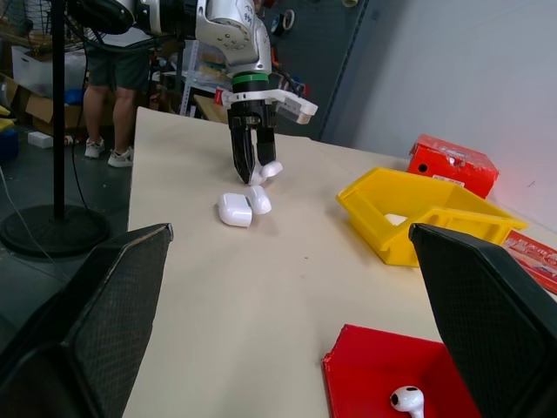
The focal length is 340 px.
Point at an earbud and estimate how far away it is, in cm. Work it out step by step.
Location: (406, 400)
Endpoints: (391, 401), (424, 401)
Apparent size = 424 − 391 = 33 px
Real size ≈ 2.0 cm
Distance from the camera = focal length × real size / apparent size = 340 × 2.0 / 33 = 20.6 cm
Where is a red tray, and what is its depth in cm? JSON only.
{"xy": [370, 361], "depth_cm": 23.3}
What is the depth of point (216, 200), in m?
0.434
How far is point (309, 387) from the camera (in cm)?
21.0
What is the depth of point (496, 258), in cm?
7.0
